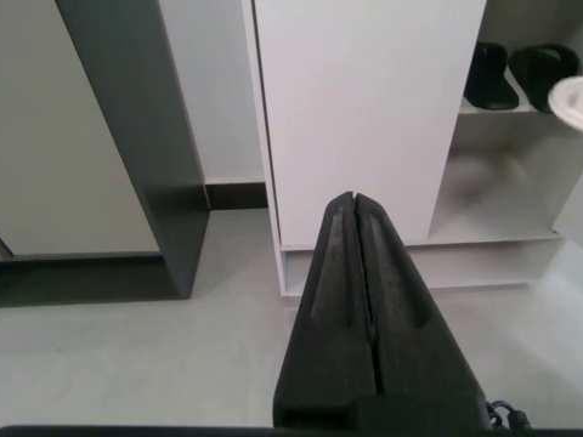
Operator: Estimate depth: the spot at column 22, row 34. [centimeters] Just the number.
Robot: 42.0
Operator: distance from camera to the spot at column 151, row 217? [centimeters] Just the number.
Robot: 58.7
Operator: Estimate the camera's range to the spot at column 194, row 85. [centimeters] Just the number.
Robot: 72.1
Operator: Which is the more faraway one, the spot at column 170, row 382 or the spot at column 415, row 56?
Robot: spot at column 170, row 382
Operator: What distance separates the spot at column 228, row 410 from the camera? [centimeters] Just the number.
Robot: 57.7
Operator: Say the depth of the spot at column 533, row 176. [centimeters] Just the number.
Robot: 67.3
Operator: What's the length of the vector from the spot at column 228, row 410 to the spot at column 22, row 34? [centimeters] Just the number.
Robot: 52.6
